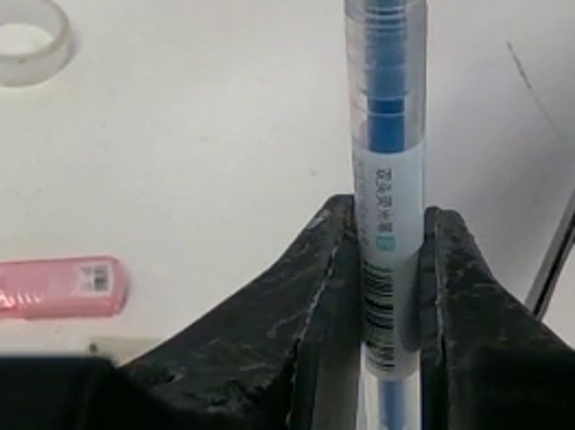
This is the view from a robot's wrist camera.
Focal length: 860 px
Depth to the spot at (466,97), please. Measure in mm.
539 millimetres
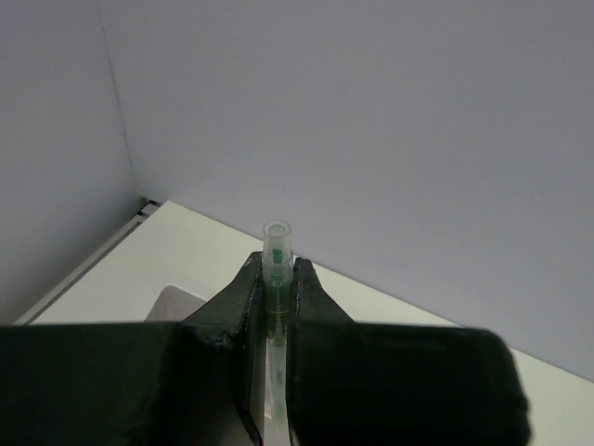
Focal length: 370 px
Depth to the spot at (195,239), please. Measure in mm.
513 millimetres
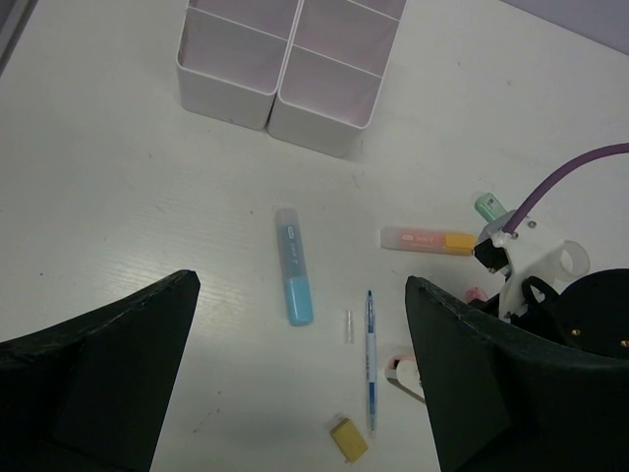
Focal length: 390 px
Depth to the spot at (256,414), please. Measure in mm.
357 millimetres
